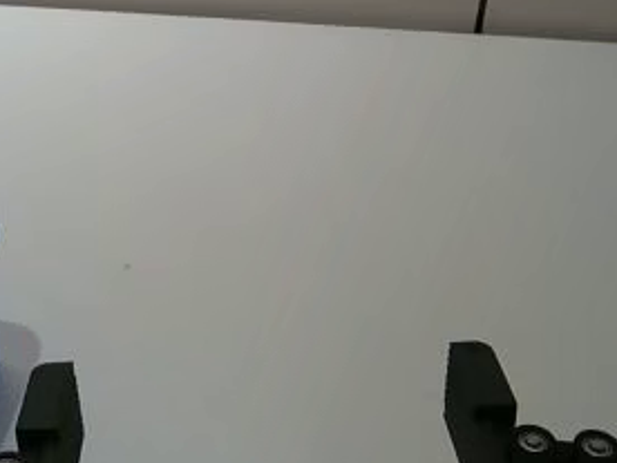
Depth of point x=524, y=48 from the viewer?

About 517 mm

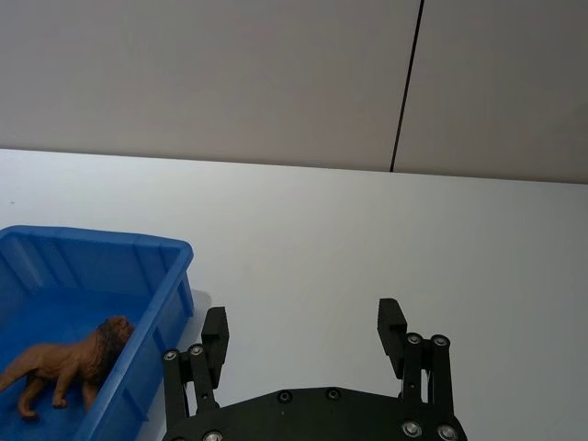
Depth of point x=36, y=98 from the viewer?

About 528 mm

